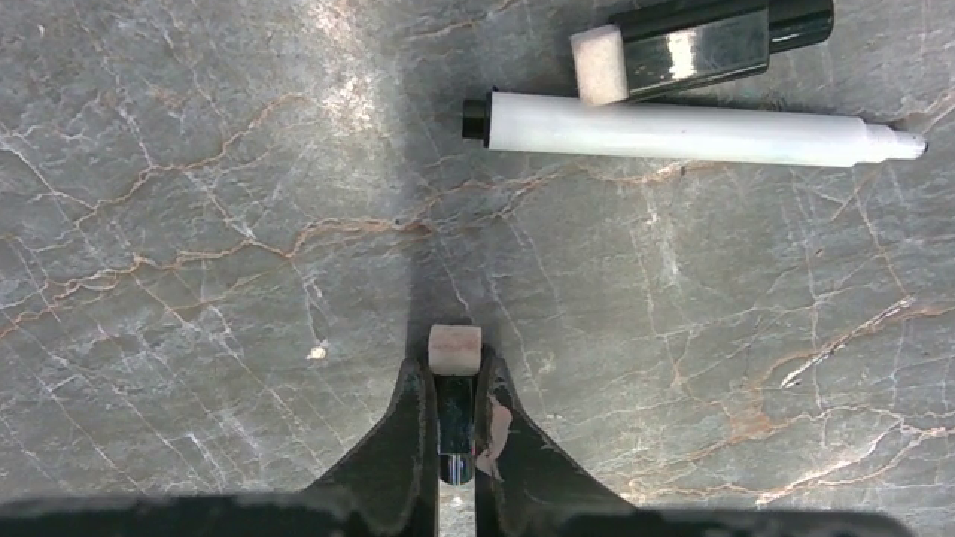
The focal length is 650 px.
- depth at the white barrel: 4.4 inches
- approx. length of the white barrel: 3.1 inches
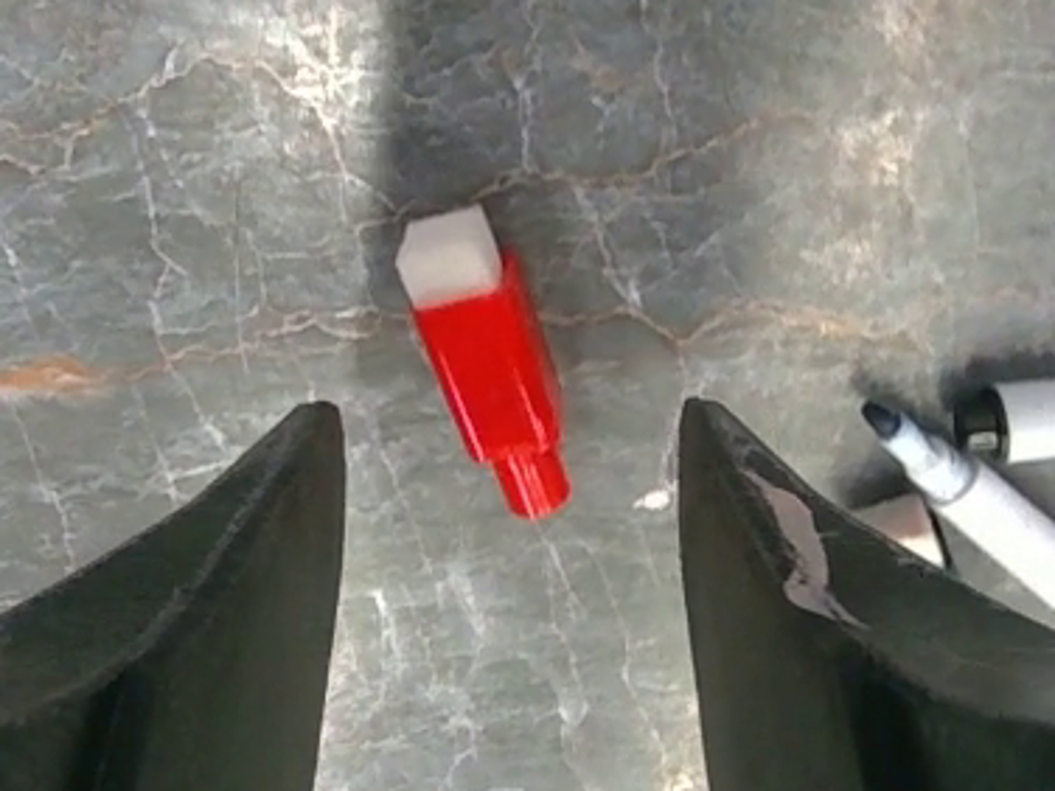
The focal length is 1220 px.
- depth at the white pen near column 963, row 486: 6.2 inches
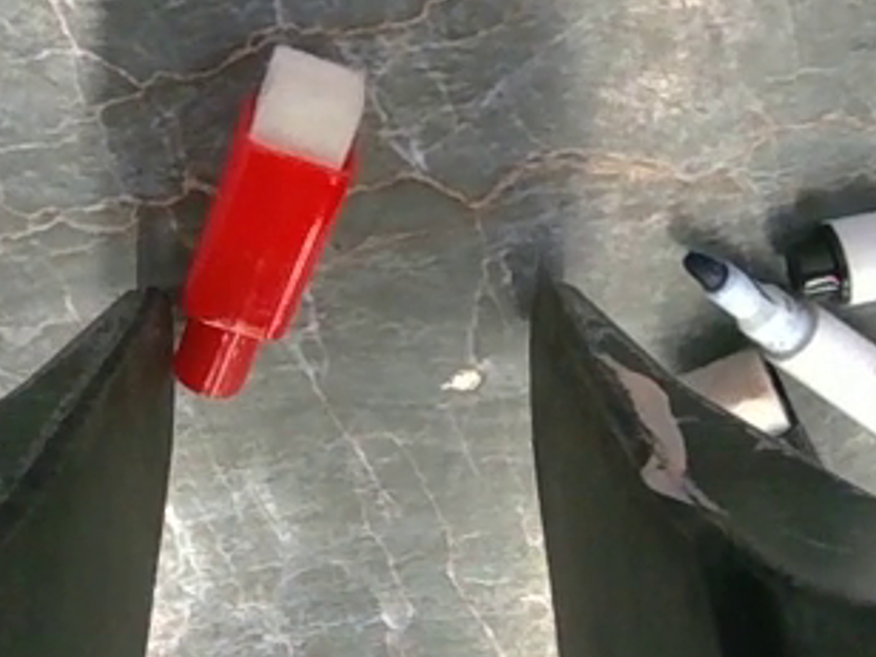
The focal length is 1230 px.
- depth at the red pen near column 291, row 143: 5.3 inches
